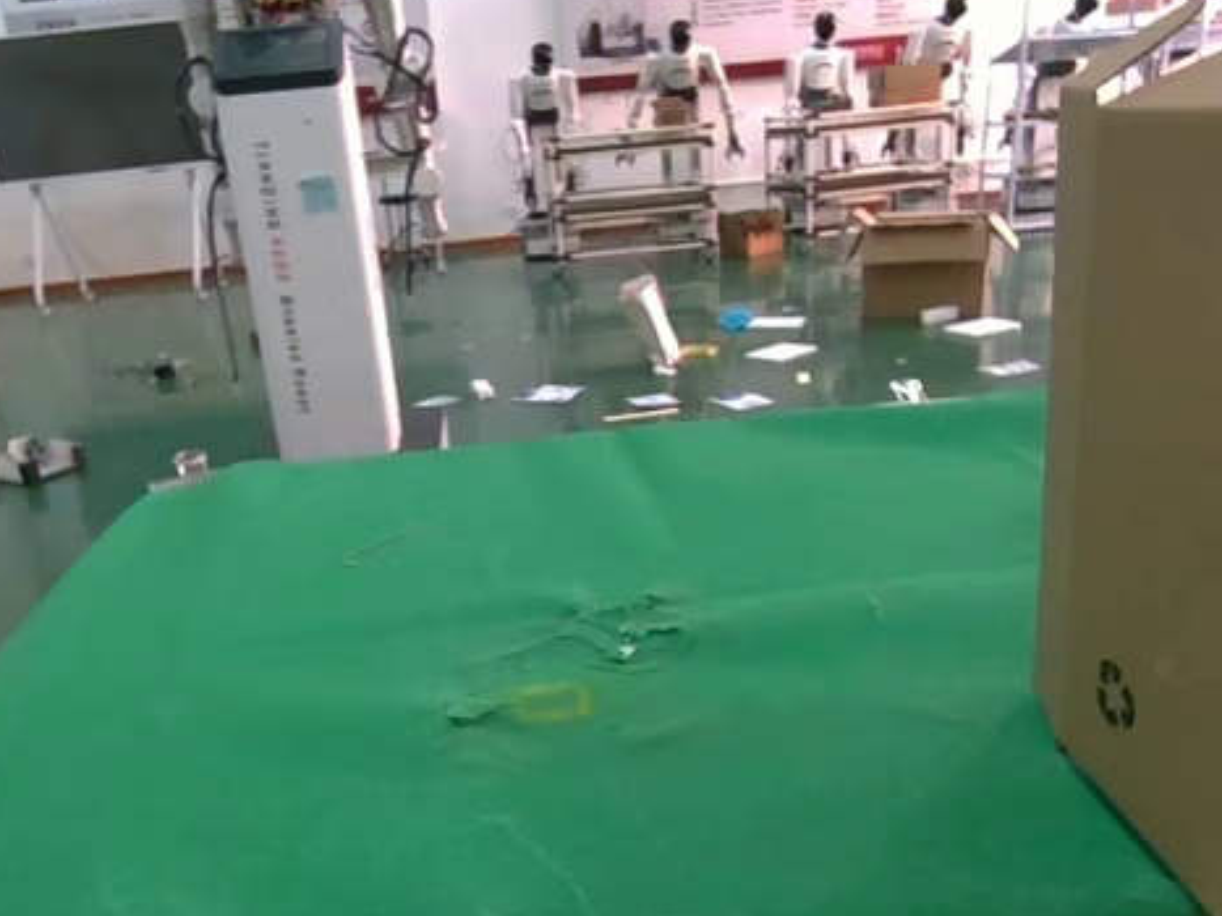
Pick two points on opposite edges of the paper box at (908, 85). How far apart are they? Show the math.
Physical size ≈ 36.1 cm
Endpoints: (870, 85), (940, 85)
Size in pixels = 940 - 870 = 70 px
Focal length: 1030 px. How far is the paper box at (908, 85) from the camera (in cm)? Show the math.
Distance from the camera = focal length · physical size / size in pixels = 1030 · 36.1 / 70 = 531.2 cm
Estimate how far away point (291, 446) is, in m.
2.450
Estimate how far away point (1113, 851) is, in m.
0.352
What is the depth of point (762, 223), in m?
5.865
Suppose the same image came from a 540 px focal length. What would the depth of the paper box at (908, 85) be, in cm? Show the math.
Distance from the camera = focal length · physical size / size in pixels = 540 · 36.1 / 70 = 278.5 cm
